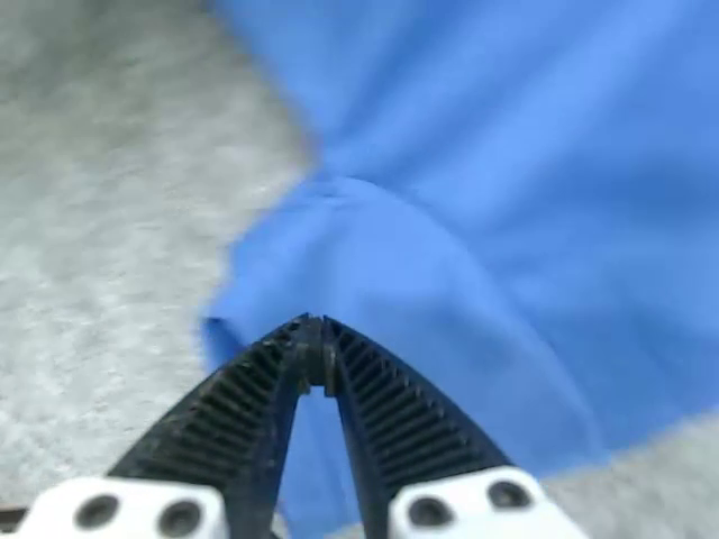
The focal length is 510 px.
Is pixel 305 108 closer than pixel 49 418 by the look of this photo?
Yes

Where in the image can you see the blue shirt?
(504, 167)

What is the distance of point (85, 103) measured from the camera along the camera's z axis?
13.2 cm

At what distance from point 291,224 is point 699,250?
0.381 feet

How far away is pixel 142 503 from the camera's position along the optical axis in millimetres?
73

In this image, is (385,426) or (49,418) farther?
(49,418)

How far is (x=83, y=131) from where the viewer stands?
0.440 ft

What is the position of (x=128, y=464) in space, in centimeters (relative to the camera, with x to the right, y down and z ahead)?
(-3.6, 3.2, 8.2)

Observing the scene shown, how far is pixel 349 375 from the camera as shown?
0.354 ft

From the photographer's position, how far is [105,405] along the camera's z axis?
0.534 feet

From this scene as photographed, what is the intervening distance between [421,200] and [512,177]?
26 mm

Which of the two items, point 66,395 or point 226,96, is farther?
point 66,395

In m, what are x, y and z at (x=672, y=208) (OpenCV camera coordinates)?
(0.090, -0.015, 0.144)

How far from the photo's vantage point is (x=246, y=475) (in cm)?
8.2

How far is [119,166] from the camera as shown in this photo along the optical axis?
137 mm

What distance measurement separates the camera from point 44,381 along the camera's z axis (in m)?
0.160

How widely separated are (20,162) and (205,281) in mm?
57

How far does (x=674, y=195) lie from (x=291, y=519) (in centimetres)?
15.7
